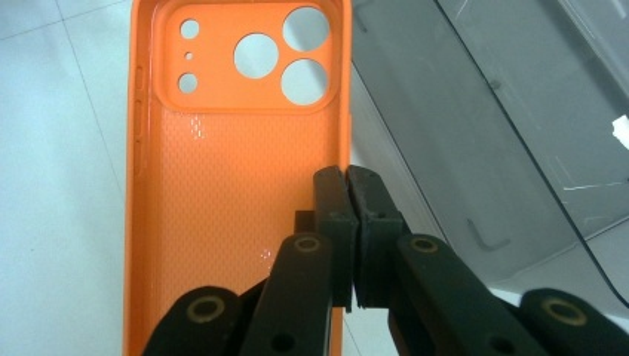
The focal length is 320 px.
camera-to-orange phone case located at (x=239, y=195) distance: 102 mm.
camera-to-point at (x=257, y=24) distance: 100 mm.
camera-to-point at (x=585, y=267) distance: 194 mm.
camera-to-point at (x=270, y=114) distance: 101 mm.
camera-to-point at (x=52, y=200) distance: 192 mm.
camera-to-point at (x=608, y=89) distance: 221 mm.
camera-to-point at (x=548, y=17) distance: 233 mm.
